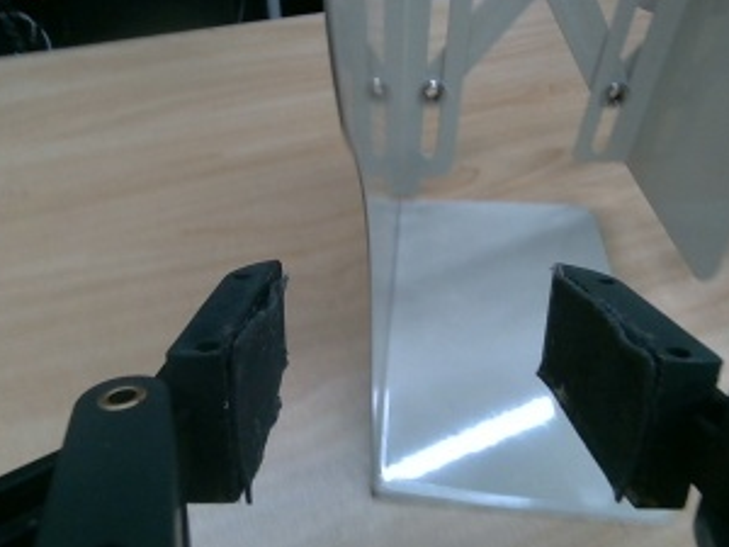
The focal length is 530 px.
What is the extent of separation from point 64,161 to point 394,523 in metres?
0.24

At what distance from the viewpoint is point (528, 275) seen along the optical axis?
0.21m

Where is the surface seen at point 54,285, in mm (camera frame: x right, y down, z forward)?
(-122, 5, 206)

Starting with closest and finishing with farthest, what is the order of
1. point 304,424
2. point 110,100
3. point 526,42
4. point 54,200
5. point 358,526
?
point 358,526
point 304,424
point 54,200
point 110,100
point 526,42

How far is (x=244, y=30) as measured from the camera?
1.280 feet

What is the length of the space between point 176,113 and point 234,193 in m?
0.09

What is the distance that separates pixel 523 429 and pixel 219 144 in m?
0.21

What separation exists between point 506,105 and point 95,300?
23.9 centimetres

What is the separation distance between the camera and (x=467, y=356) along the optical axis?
7.15 inches

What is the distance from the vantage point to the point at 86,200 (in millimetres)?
245

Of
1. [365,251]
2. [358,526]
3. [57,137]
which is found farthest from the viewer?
[57,137]

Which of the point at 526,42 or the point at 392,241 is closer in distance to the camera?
the point at 392,241

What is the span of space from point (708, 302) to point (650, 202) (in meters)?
0.06

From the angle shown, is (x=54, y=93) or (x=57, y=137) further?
(x=54, y=93)

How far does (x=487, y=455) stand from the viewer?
0.16m

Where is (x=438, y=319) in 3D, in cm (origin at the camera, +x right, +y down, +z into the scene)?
(2.7, 1.7, 19.3)

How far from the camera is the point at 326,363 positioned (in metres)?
0.18

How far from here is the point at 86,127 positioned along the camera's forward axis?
29.2cm

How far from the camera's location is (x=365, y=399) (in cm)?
17.0

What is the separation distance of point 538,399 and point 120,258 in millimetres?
170

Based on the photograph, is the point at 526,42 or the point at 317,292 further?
the point at 526,42

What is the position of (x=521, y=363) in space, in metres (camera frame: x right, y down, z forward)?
(0.053, 0.031, 0.179)

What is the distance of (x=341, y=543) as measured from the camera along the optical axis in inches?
5.48
